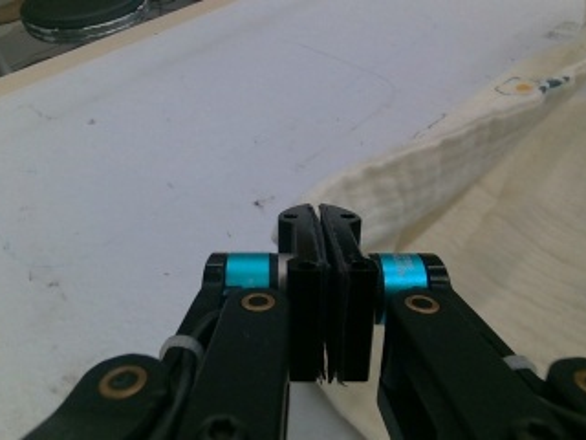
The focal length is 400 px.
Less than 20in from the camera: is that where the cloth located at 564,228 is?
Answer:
Yep.
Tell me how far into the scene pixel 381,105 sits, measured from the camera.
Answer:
11.9in.
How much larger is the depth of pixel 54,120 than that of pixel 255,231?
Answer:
2.9in.
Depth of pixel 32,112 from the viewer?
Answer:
11.7in.
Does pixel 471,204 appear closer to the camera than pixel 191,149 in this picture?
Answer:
Yep.
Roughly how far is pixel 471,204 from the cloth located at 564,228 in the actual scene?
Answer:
1.9in.
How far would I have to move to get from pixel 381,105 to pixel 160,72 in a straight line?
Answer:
7.5in.
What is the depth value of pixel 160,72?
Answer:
13.3in.
